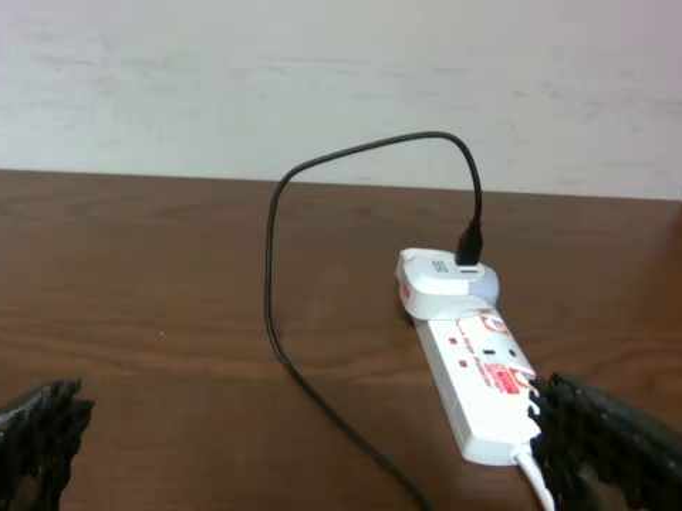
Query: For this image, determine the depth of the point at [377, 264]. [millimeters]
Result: Approximately 460 millimeters.
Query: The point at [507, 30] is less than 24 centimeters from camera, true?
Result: No
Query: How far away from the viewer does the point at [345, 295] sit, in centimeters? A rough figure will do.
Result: Approximately 41 centimeters.
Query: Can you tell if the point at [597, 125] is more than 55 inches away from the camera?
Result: No
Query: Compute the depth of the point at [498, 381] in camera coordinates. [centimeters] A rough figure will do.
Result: I'd estimate 31 centimeters.
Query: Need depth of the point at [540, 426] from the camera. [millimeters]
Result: Roughly 97 millimeters from the viewpoint.
